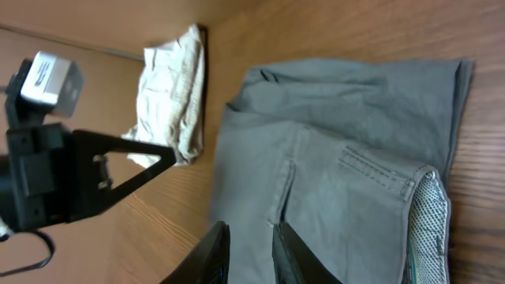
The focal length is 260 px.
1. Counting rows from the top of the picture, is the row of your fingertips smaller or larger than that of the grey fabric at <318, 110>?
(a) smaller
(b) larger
b
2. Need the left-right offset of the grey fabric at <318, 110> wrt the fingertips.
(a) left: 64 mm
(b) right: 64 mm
b
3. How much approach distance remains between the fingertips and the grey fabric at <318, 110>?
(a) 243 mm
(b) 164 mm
b
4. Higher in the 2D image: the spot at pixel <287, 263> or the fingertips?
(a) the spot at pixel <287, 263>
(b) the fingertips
b
